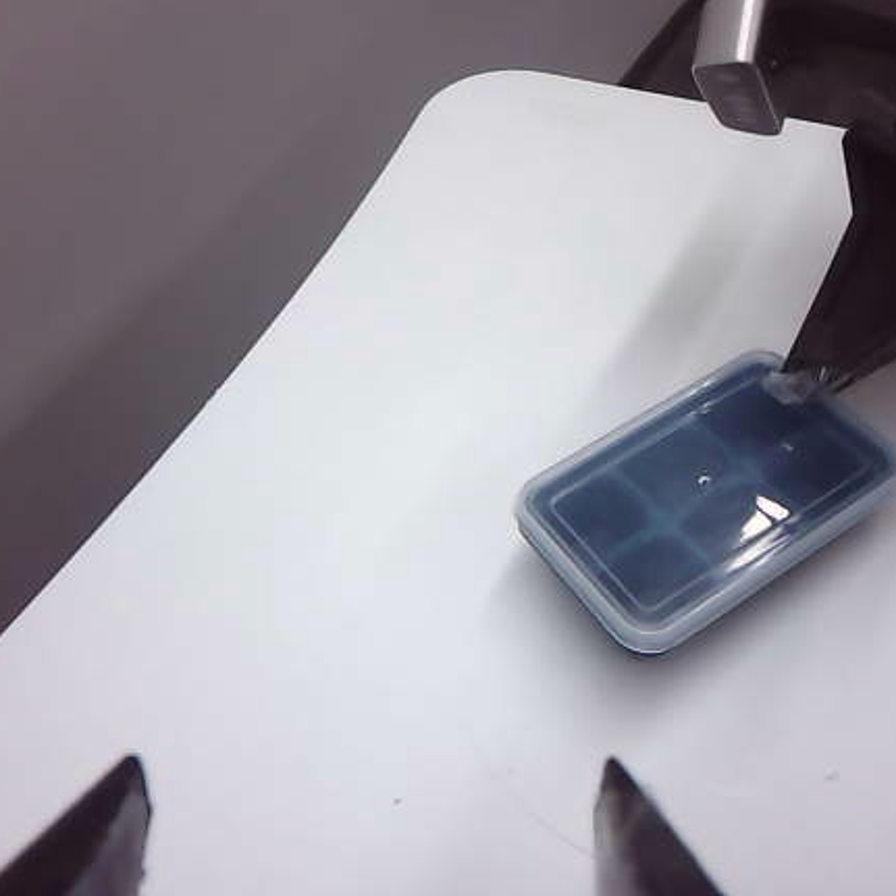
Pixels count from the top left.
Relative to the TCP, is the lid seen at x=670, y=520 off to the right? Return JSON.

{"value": true}

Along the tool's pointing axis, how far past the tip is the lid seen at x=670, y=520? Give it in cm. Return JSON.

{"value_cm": 17.4}

